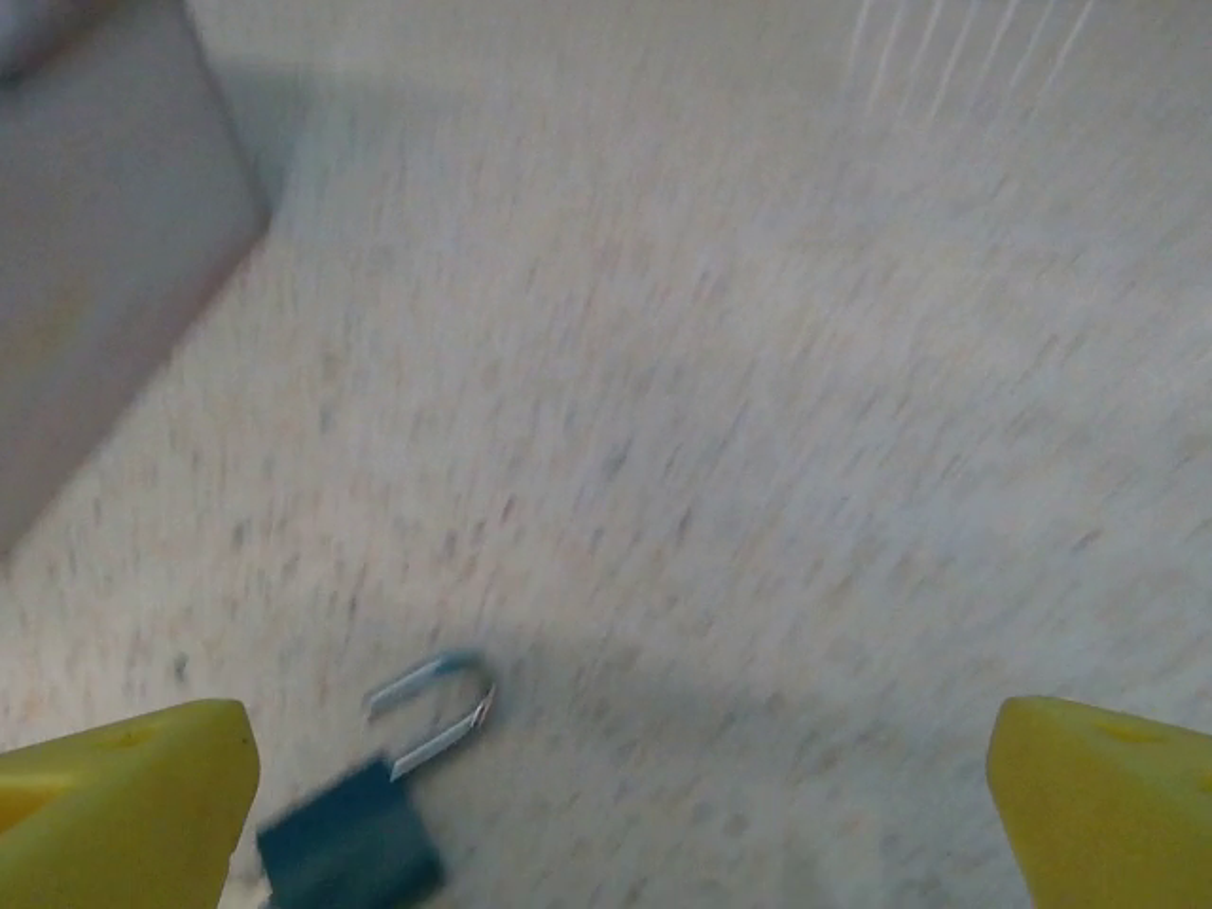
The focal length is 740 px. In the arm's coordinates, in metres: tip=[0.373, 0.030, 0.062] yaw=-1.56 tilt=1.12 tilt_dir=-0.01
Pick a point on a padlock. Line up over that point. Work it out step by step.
Padlock: pixel (355, 847)
Where the gripper would land: (606, 826)
Gap right in the image ≈ -0.042 m
Gap up in the image ≈ -0.006 m
Image right, in the arm's axes = (cos(yaw), sin(yaw)) = (cos(-1.56), sin(-1.56)) = (0.011, -1.000)
Image up, in the arm's axes = (-sin(yaw), cos(yaw)) = (1.000, 0.011)
Move = gap right * image right + gap up * image up = -0.042 * (0.011, -1.000) + (-0.006) * (1.000, 0.011) = (-0.006, 0.042) m
Goal = tip + move = (0.373, 0.030) + (-0.006, 0.042) = (0.367, 0.072) m
Length of the move = sqrt((-0.006)^2 + 0.042^2) = 0.042 m
Already lined up (within 0.02 m)? 0.042 >= 0.02, so no
